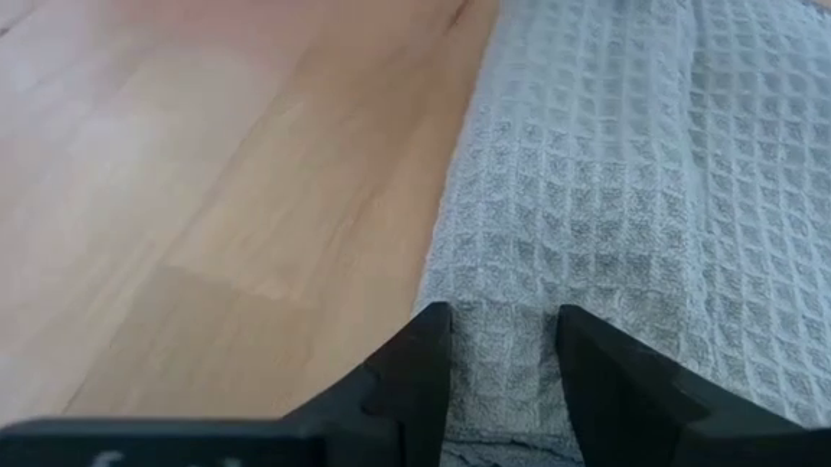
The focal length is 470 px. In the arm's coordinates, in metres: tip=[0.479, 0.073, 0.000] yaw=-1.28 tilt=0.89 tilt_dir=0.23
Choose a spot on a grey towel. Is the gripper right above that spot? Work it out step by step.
Grey towel: at (681, 193)
Spot straight below the gripper: (501, 341)
Error right in the image ≈ 0.048 m
Error up in the image ≈ 0.039 m
Image right, in the arm's axes = (cos(yaw), sin(yaw)) = (cos(-1.28), sin(-1.28)) = (0.287, -0.958)
Image up, in the arm's axes = (-sin(yaw), cos(yaw)) = (0.958, 0.287)
Move = error right · image right + error up · image up = 0.048 · (0.287, -0.958) + 0.039 · (0.958, 0.287) = (0.051, -0.035) m
Goal = tip + move = (0.479, 0.073) + (0.051, -0.035) = (0.530, 0.038) m
Length of the move = √(0.051² + (-0.035)²) = 0.062 m
Lined up (within 0.02 m)? 0.062 ≥ 0.02, so no
